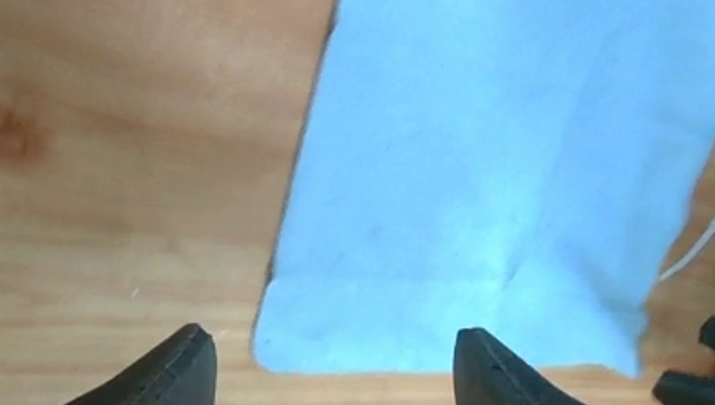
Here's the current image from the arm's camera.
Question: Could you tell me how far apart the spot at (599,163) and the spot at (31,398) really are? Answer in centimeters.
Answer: about 15.9 cm

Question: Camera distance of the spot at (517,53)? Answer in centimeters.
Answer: about 19.8 cm

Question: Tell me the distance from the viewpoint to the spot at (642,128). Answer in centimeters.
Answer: about 22.6 cm

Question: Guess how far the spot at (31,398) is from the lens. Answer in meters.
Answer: about 0.171 m

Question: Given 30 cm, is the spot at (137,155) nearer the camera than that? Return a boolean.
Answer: true

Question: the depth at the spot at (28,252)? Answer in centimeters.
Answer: about 16.0 cm

